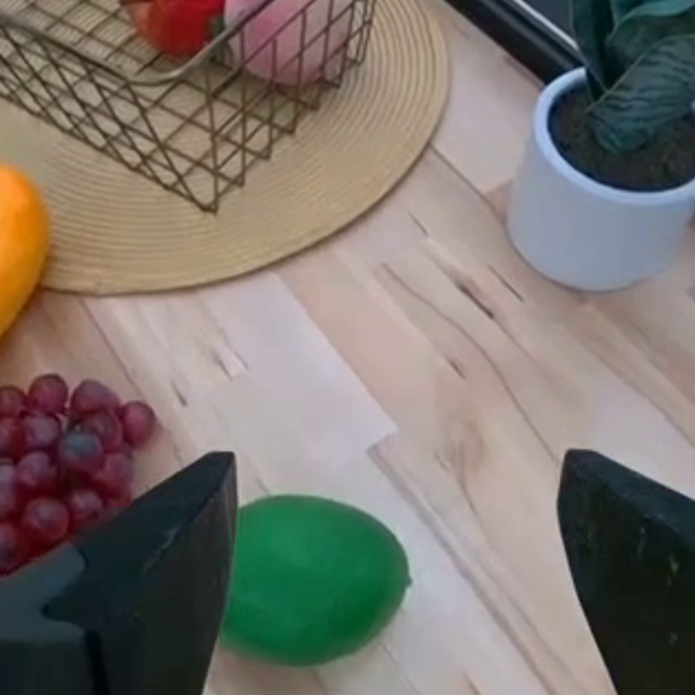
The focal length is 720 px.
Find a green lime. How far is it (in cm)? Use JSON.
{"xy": [315, 578], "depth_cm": 26.6}
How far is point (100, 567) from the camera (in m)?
0.069
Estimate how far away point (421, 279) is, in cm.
40.1
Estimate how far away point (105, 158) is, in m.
0.447
